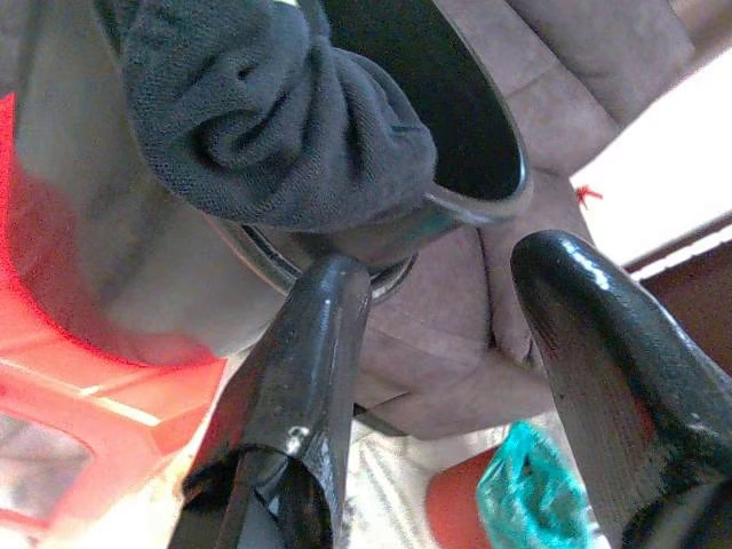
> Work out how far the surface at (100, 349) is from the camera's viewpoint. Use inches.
I'd estimate 12.9 inches.
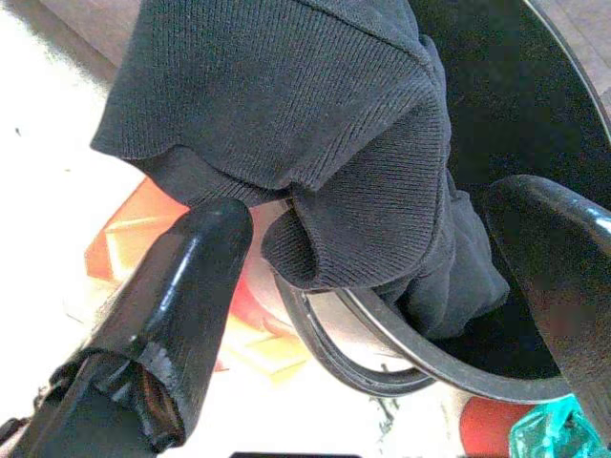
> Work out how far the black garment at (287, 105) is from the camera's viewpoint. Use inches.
I'd estimate 4.4 inches.
